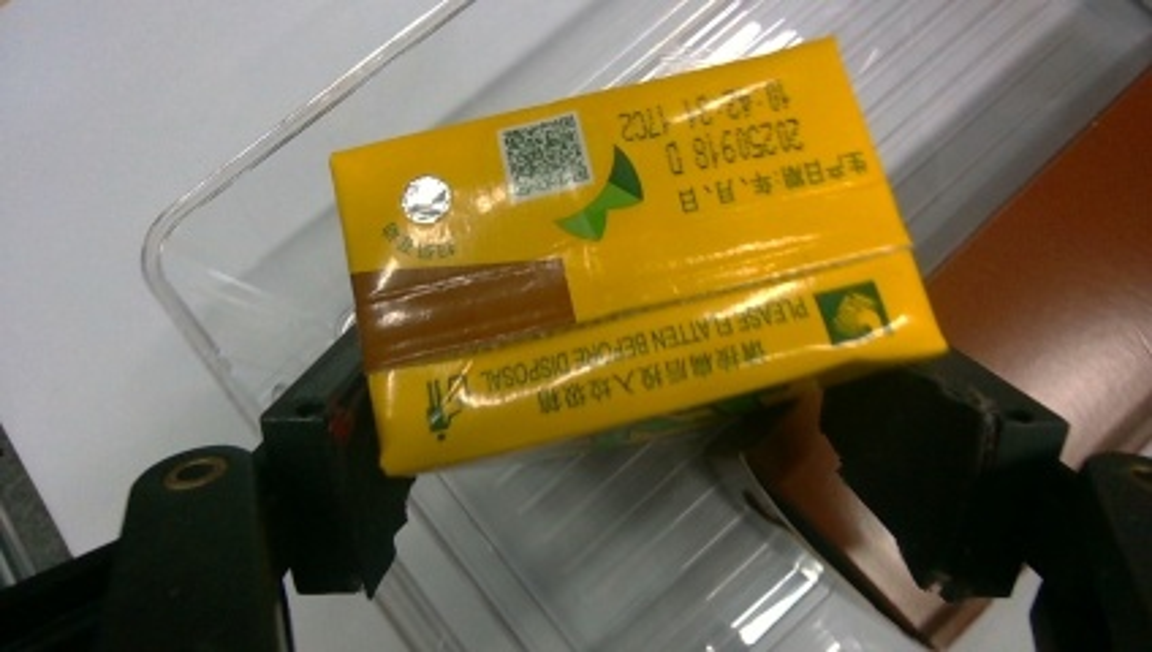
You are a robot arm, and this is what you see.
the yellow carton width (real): 1.5 inches
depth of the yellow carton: 2.7 inches
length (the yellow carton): 2.6 inches
